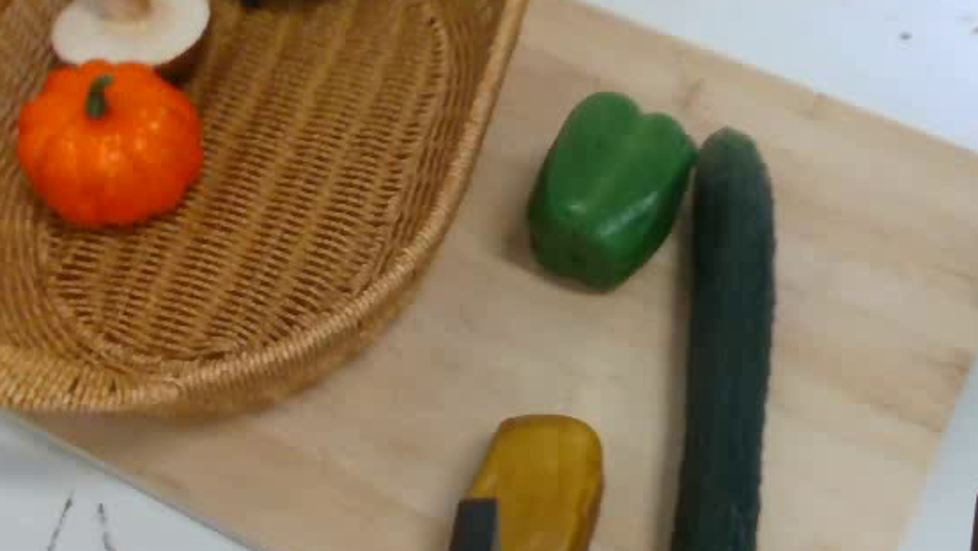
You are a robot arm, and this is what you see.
1. Left or right: which way does the green bell pepper travel to reach the wooden cutting board at (339, 482) in this shot?
left
2. I'm curious, is the green bell pepper narrower than 2.8 cm?
No.
3. As seen in the frame, should the green bell pepper be carried up or down to reach the wooden cutting board at (339, 482)?
down
